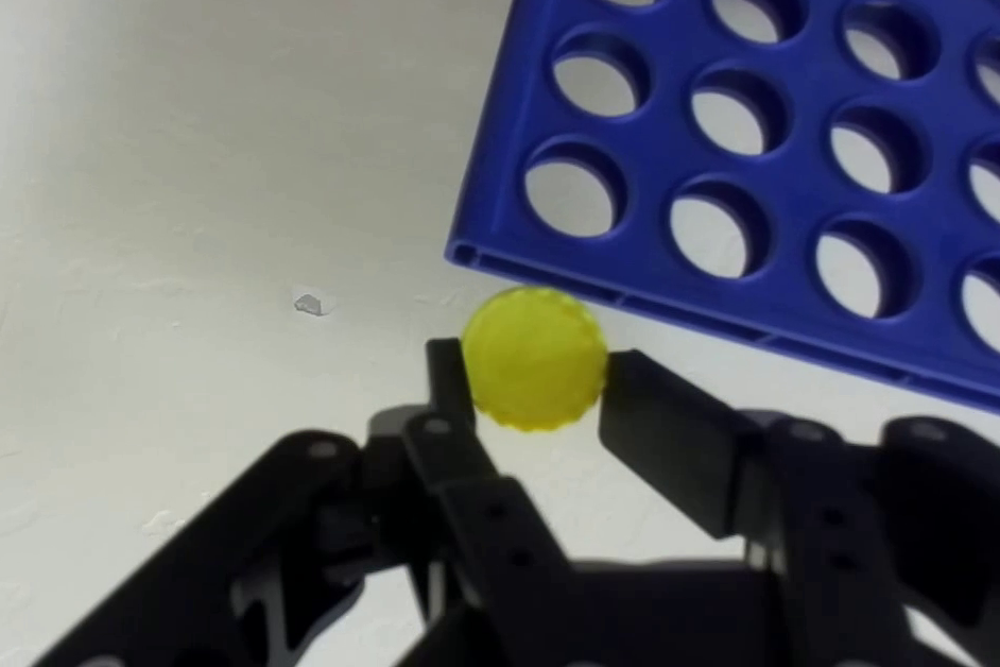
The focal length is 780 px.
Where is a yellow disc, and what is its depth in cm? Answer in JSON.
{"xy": [535, 353], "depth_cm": 16.1}
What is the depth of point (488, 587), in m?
0.08
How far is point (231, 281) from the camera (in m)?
0.36
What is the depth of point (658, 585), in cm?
9.2
